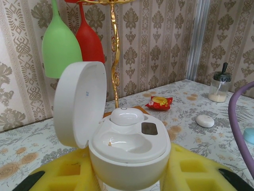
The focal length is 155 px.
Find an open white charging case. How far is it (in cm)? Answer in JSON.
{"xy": [131, 157], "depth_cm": 5.9}
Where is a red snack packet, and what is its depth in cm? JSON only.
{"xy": [160, 102], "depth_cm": 53.9}
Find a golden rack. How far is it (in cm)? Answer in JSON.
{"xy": [117, 53], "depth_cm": 34.1}
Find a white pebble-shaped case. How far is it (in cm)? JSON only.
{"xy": [205, 120], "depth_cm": 44.7}
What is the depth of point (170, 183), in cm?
6.1
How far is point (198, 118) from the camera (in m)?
0.465
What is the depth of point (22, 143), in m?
0.379
